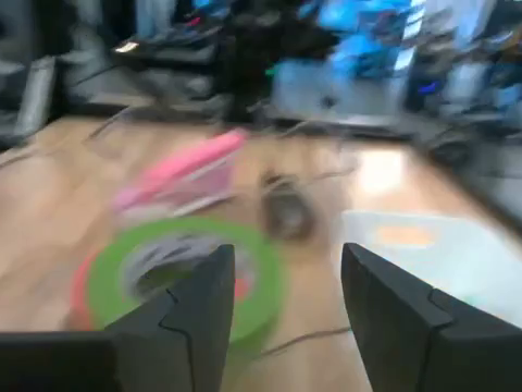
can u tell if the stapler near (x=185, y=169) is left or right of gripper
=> Left
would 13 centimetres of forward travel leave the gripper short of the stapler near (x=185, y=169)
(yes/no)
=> Yes
